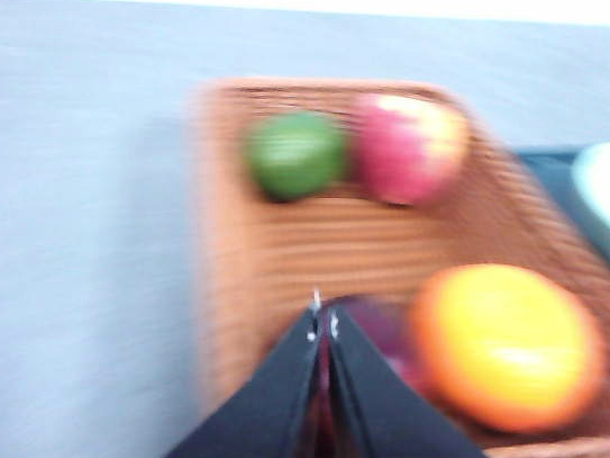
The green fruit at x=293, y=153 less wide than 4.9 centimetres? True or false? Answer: False
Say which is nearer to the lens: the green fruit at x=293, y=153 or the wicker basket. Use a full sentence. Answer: The nearer to the camera, of the green fruit at x=293, y=153 and the wicker basket, is the wicker basket.
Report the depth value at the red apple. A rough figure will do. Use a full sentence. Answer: The red apple has a depth from the camera of 32 centimetres.
